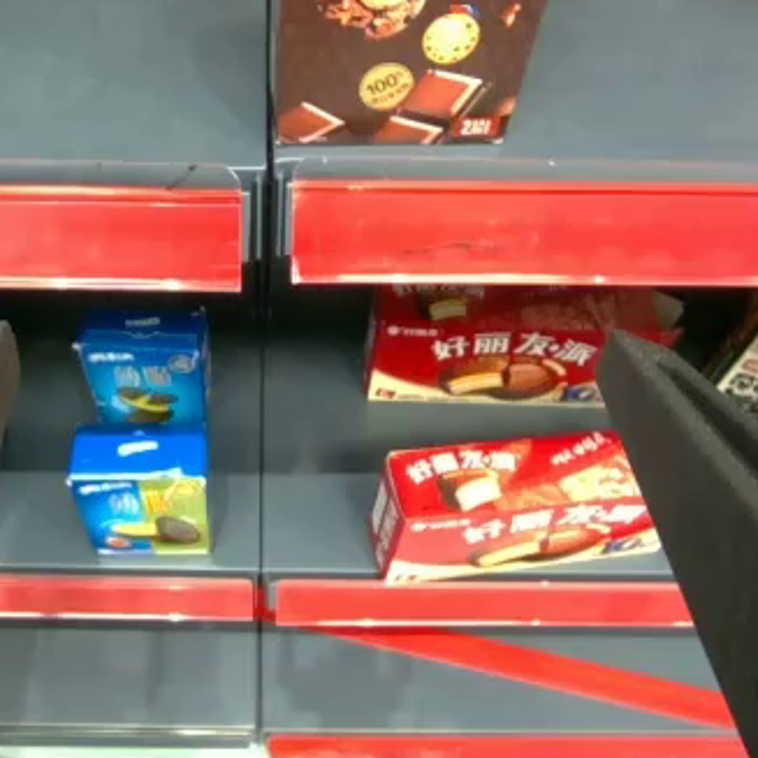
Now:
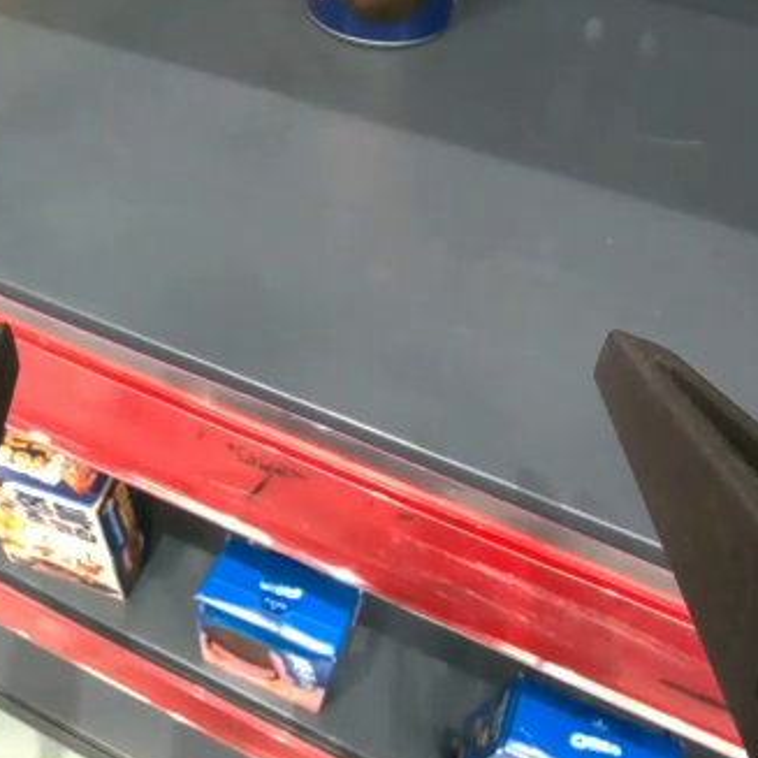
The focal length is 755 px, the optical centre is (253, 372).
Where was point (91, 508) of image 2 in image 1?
out of view
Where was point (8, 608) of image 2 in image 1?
out of view
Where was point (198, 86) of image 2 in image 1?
out of view
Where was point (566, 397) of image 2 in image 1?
out of view
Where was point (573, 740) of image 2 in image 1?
[118, 456]
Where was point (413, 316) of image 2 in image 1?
out of view
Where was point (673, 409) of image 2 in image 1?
on the gripper
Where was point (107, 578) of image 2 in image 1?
out of view
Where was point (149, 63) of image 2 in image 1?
out of view
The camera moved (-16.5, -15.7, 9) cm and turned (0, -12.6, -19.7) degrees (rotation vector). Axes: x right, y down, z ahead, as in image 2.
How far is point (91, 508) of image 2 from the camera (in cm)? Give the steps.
Match in image 1: out of view, so can't triangulate
Depth by eye ≈ 48.3 cm
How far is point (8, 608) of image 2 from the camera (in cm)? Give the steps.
Match in image 1: out of view, so can't triangulate
Depth by eye ≈ 60.2 cm
